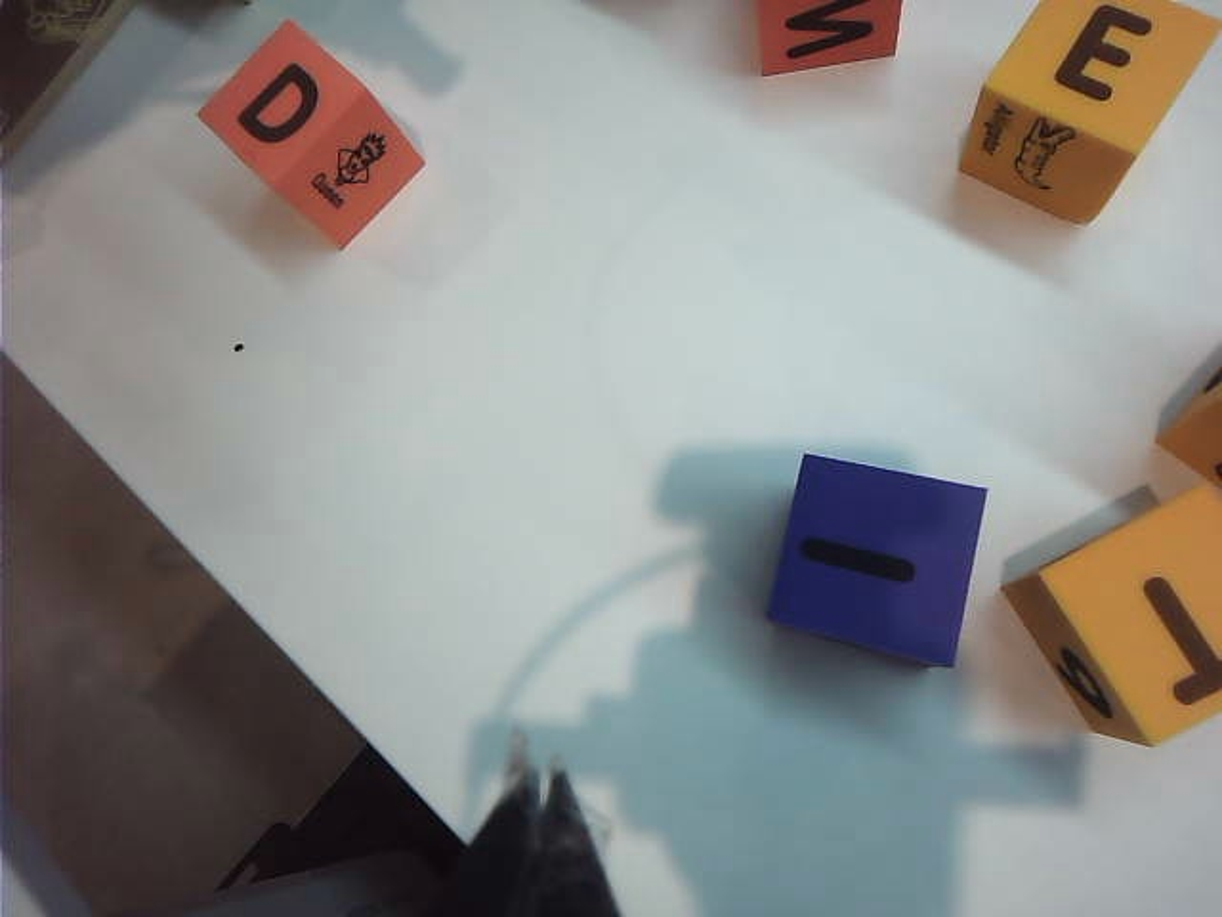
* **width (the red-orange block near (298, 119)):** 0.049 metres.
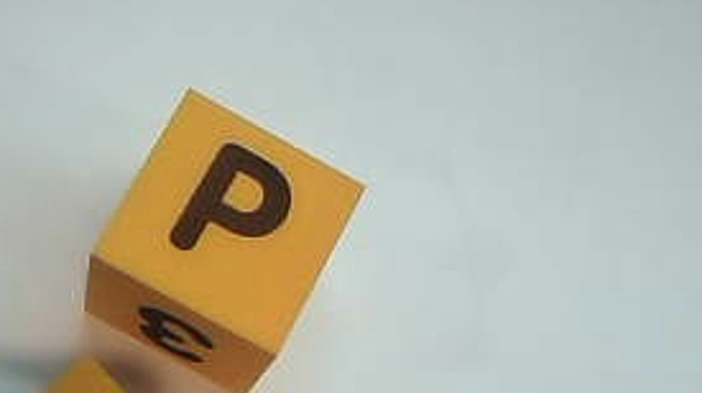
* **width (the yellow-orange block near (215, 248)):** 0.049 metres.
